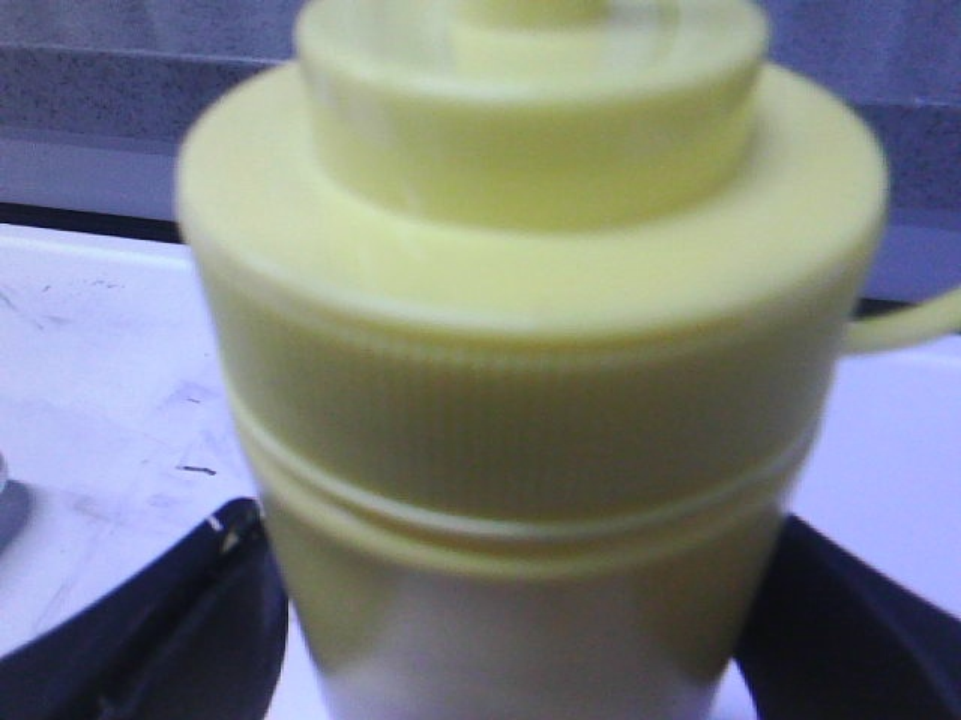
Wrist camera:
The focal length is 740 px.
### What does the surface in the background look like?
It is a smooth, whitish surface with some dark scuffs and smudges on the left.

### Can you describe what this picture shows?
A close-up of a yellow squeeze bottle with a ridged cap, with dark gripper fingers on either side and a pale surface behind it.

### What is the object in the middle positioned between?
Two dark gripper fingers

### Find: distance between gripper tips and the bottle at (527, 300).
6.5cm.

